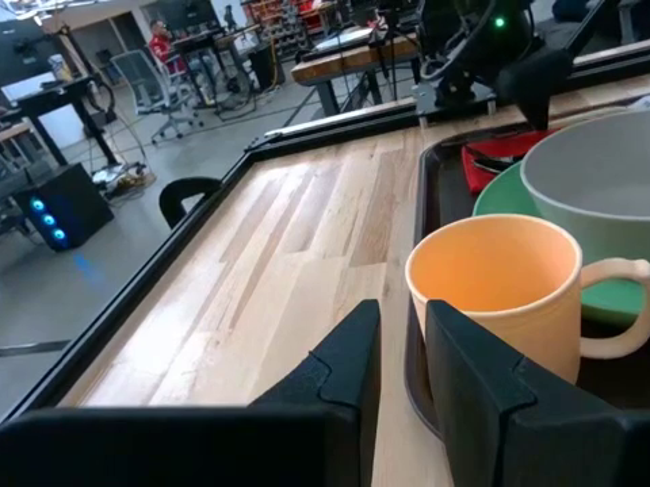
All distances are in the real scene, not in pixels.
distance from point column 221, row 156 to point column 192, row 131 is roughly 1.33 m
Weighing point column 11, row 180 against point column 153, row 27 for camera distance, the nearer is point column 11, row 180.
Measured from the camera, point column 221, row 156 is 3.93 m away.
Of point column 109, row 461 and point column 52, row 256, the camera is farther from point column 52, row 256.
The estimated depth of point column 188, row 38 from the camera is 4.58 m.
The depth of point column 192, row 131 is 5.04 m.
